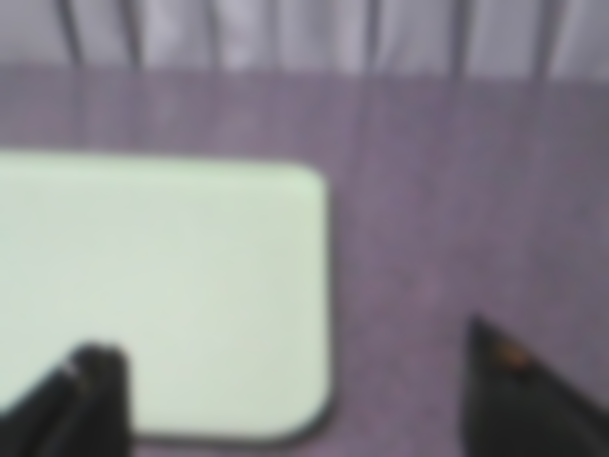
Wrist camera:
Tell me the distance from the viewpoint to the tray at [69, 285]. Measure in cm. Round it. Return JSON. {"value_cm": 43}
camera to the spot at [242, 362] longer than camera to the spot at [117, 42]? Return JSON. {"value": false}
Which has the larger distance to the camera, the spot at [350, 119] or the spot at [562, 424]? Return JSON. {"value": "spot at [350, 119]"}
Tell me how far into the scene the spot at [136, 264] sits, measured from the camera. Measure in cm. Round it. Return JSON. {"value_cm": 45}
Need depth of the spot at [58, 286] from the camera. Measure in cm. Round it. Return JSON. {"value_cm": 43}
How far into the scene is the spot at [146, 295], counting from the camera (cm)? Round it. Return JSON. {"value_cm": 43}
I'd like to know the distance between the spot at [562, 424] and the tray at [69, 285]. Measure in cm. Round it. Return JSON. {"value_cm": 39}
